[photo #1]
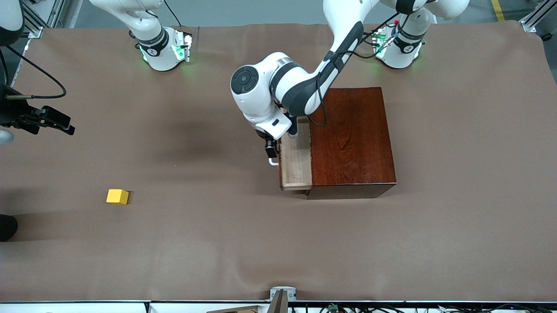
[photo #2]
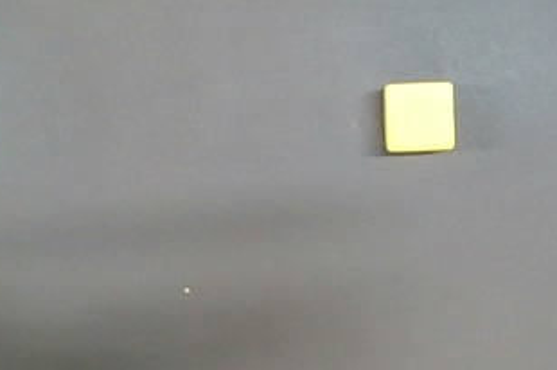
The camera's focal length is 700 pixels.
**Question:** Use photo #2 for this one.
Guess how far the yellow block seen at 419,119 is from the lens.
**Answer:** 19.8 in

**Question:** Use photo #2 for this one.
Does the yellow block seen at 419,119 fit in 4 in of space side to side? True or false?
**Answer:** true

